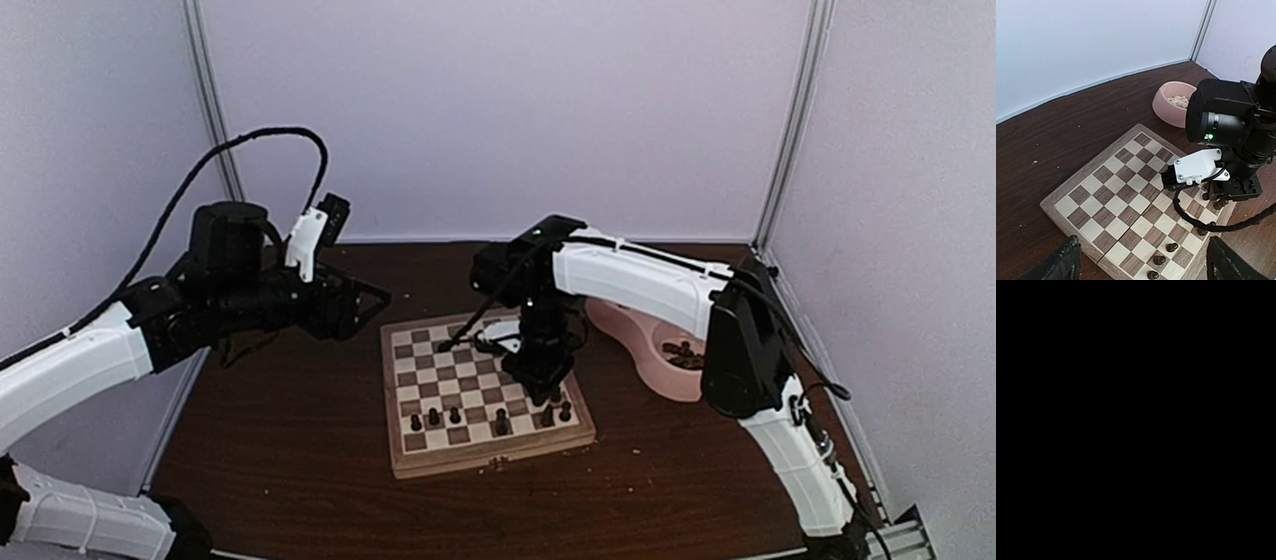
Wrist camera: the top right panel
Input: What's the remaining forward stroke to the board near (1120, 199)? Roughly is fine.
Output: 21 centimeters
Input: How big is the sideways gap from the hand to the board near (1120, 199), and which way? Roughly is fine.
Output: 4 centimeters left
